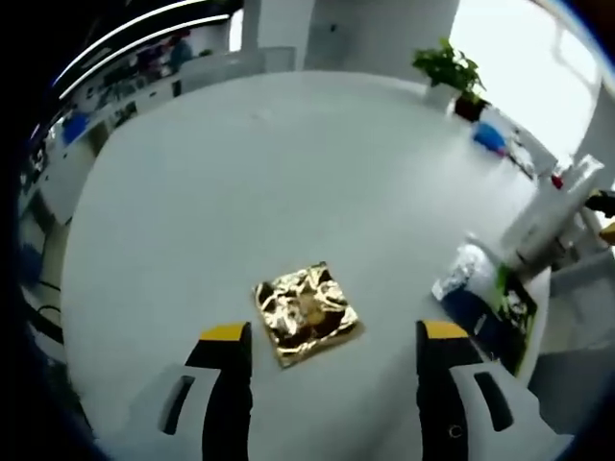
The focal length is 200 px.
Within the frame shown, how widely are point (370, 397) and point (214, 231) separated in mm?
186

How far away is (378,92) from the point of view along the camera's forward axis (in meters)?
0.60

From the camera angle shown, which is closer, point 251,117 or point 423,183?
point 423,183

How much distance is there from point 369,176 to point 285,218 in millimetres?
121

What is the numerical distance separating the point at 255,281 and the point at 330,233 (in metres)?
0.08

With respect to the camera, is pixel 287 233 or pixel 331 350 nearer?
pixel 331 350

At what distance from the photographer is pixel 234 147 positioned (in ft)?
0.84

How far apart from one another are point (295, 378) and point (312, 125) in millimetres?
357

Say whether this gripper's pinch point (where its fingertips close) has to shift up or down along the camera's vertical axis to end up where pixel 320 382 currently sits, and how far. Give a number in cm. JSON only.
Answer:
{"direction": "down", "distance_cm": 4.5}

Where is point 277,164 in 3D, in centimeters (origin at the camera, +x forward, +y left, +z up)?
(23.6, 6.2, 8.9)

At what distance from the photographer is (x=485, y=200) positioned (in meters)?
0.27

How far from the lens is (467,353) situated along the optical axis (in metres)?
0.06

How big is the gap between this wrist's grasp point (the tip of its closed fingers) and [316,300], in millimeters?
21

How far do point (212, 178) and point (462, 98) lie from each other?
1113 mm

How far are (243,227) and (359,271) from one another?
110mm

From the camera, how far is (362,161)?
0.26m

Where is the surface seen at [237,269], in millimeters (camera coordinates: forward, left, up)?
(150, 71, -26)

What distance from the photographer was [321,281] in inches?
6.06

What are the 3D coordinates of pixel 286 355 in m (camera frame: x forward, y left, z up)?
(0.118, 0.027, -0.079)

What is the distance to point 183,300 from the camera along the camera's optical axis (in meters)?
0.13

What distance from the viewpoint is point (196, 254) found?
0.15 m

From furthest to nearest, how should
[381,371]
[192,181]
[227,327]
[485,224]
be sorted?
[485,224] → [192,181] → [381,371] → [227,327]

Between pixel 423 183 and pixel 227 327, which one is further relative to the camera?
pixel 423 183

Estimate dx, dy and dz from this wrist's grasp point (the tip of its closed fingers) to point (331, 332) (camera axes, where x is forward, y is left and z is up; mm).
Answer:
(7, -5, -16)

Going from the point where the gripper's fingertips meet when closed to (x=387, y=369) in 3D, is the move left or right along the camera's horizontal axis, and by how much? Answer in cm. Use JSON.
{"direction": "right", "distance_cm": 4.5}

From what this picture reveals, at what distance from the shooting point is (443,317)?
14.4cm

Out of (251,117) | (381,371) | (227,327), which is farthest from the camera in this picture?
(251,117)
